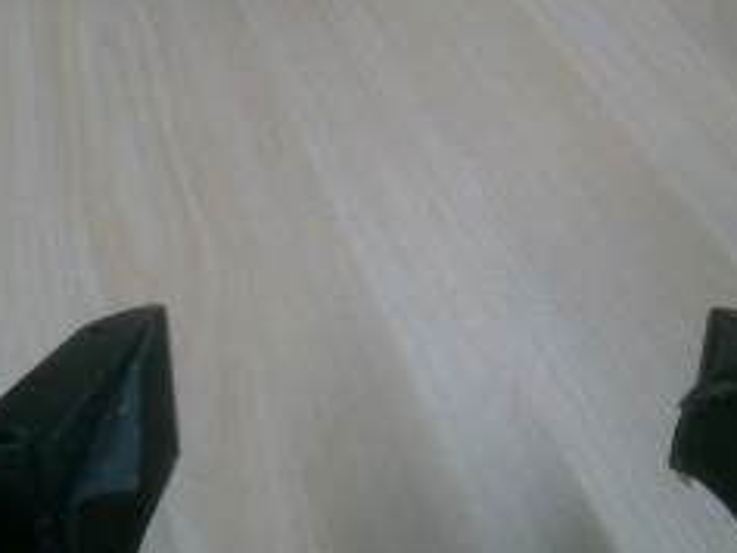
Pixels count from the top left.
Question: How far away from the viewer does the spot at pixel x=275, y=393 sit?
(1) 0.146 meters
(2) 0.278 meters
Answer: 1

Question: Which is at less depth: the spot at pixel x=7, y=178 or the spot at pixel x=250, y=545?
(1) the spot at pixel x=250, y=545
(2) the spot at pixel x=7, y=178
Answer: 1

Question: How far into the scene is the spot at pixel x=626, y=417, counting from the camera?
(1) 0.032 meters
(2) 0.138 meters
(3) 0.067 meters
(4) 0.286 meters
Answer: 2

Question: Judging from the image, how far is the spot at pixel x=281, y=386 from the spot at pixel x=250, y=545?
(1) 0.060 meters
(2) 0.033 meters
(3) 0.019 meters
Answer: 2

Question: What's the length of the vector from the spot at pixel x=7, y=178 to the spot at pixel x=275, y=393?
(1) 0.283 meters
(2) 0.170 meters
(3) 0.102 meters
(4) 0.471 meters
Answer: 3

